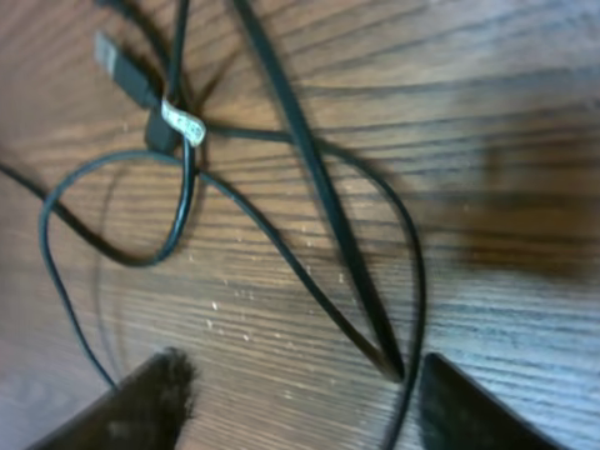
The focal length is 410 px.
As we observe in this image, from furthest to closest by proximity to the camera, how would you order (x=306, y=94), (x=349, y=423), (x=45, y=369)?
(x=45, y=369)
(x=349, y=423)
(x=306, y=94)

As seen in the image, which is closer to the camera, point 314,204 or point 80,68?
point 314,204

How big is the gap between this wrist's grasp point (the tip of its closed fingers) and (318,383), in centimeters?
6.9

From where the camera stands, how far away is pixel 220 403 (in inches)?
7.52

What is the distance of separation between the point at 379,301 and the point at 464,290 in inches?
1.11

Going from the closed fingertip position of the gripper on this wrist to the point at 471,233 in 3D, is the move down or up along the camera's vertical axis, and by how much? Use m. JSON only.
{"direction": "up", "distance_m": 0.032}

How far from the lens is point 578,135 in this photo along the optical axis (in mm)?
98

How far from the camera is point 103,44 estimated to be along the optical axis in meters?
0.176

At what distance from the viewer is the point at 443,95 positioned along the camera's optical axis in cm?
11.2

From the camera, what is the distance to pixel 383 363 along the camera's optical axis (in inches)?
5.56

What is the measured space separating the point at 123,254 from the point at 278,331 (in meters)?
0.093

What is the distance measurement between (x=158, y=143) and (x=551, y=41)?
139 millimetres

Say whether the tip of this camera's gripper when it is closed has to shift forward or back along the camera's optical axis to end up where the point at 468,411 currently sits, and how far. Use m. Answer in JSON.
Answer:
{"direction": "back", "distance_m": 0.028}

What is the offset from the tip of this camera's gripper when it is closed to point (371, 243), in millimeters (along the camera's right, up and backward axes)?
(22, 28, -38)

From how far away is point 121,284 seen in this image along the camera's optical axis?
210mm

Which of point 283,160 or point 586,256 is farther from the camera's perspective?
point 283,160

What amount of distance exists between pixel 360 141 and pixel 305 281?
55 millimetres

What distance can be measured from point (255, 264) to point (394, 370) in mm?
65

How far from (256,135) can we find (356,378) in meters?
0.096

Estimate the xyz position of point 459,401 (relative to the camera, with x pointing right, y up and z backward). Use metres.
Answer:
(0.028, -0.031, -0.070)

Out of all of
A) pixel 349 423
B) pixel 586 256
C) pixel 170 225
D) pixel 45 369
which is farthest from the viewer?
pixel 45 369

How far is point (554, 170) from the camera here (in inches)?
4.02

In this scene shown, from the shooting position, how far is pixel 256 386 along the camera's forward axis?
0.578 feet

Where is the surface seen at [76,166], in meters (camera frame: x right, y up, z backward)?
(-0.112, 0.029, -0.206)

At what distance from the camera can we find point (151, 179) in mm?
180

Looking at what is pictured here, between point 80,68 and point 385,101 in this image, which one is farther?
point 80,68

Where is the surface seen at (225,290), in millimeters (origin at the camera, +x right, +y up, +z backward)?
(-31, -28, -173)
